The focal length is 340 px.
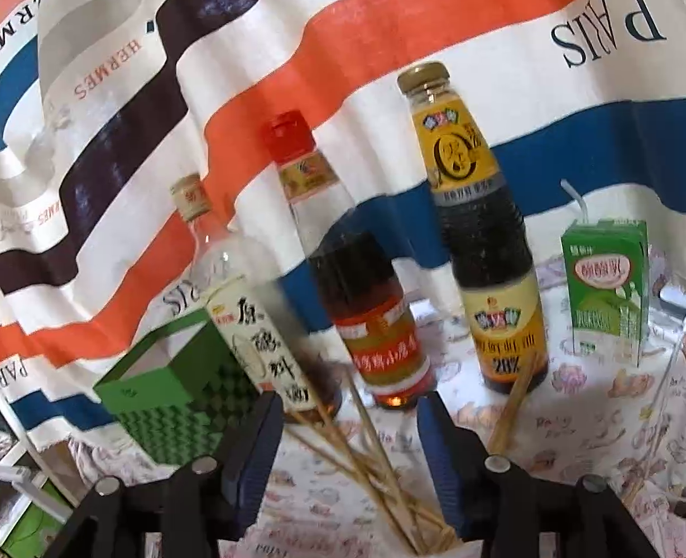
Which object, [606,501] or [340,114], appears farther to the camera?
[340,114]

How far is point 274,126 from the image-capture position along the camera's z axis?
221 mm

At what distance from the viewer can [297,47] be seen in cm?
22.7

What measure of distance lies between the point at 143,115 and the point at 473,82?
1.013 feet

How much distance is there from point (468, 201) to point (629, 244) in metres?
0.12

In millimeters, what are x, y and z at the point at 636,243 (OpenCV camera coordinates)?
(193, -29, 163)

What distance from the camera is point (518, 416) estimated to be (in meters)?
0.22

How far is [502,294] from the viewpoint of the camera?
0.21 metres

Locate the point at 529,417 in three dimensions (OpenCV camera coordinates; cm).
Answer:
(14.5, 10.4, 22.0)

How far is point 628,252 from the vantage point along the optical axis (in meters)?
0.17

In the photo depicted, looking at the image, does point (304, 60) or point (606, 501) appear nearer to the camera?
point (606, 501)

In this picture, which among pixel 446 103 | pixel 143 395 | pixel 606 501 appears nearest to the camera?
pixel 606 501

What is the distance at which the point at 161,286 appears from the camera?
0.39m

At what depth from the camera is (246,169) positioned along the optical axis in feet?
0.85

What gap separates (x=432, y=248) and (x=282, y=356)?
15.3cm

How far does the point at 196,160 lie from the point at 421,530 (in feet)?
1.39

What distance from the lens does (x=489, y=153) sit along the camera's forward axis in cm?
18.8
